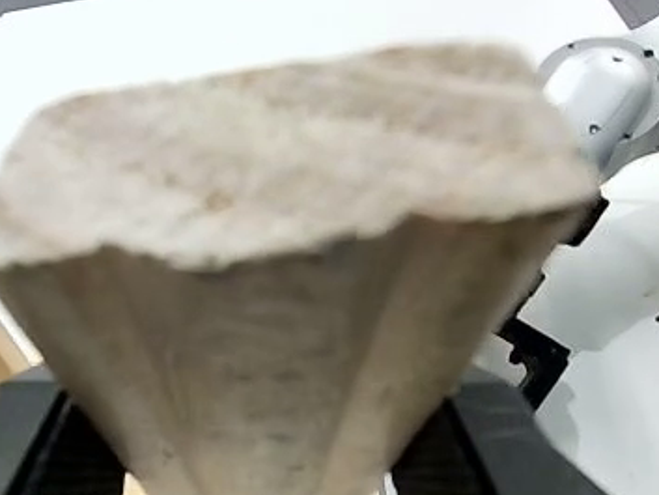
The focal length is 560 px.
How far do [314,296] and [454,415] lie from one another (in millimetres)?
26

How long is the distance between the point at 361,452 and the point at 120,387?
34 millimetres

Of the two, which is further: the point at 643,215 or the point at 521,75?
the point at 643,215

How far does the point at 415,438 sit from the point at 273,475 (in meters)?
0.02

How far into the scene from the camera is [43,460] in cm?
5.6

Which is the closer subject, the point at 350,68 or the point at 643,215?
the point at 350,68

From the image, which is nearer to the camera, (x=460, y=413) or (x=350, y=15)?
(x=460, y=413)

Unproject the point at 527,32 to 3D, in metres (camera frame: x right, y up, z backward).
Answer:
(0.171, 0.186, -0.563)

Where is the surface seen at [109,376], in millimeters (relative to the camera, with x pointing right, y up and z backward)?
(-24, -14, -58)

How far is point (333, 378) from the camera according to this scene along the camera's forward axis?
6.1 centimetres

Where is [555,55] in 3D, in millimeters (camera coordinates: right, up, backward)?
(99, 84, -286)

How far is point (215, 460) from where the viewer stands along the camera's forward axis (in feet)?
0.24

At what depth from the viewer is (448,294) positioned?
55 millimetres

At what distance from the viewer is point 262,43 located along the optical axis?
0.60 m

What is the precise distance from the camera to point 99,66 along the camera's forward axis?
59.0 cm

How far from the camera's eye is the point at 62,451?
60mm

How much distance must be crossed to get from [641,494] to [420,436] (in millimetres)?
221

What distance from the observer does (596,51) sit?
275mm

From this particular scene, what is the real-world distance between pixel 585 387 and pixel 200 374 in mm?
267

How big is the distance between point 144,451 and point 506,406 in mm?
46

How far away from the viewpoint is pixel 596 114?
10.31 inches

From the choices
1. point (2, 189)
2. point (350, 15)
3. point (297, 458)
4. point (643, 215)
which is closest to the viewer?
point (2, 189)

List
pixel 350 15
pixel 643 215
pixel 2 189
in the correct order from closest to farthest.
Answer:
pixel 2 189 → pixel 643 215 → pixel 350 15
